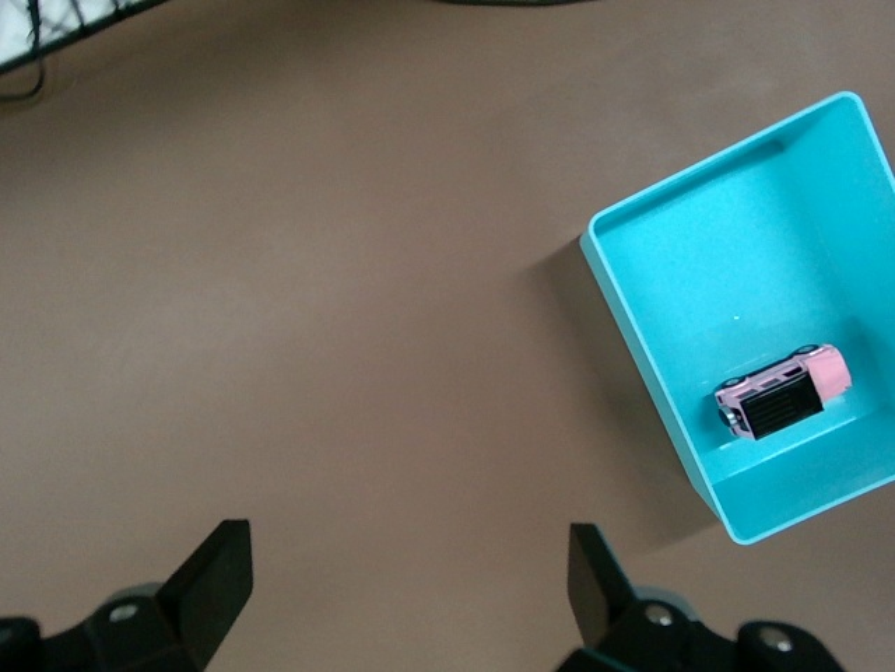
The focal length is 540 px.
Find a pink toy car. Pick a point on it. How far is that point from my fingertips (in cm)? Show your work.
Where the fingertips would meet: pixel (415, 535), depth ~ 16.4 cm
Pink toy car: pixel (778, 395), depth ~ 51.2 cm
Forward = object depth - fingertip depth = 51.2 - 16.4 = 34.8 cm
Right of the fingertips ~ 32.3 cm
Down from the fingertips ~ -0.5 cm
Distance = sqrt(forward**2 + right**2 + down**2) = sqrt(34.8**2 + 32.3**2 + (-0.5)**2) = 47.5 cm
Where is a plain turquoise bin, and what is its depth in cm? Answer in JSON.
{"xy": [757, 255], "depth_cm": 55.2}
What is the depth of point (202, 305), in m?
0.574
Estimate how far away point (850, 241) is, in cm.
51.7
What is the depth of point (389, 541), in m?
0.592
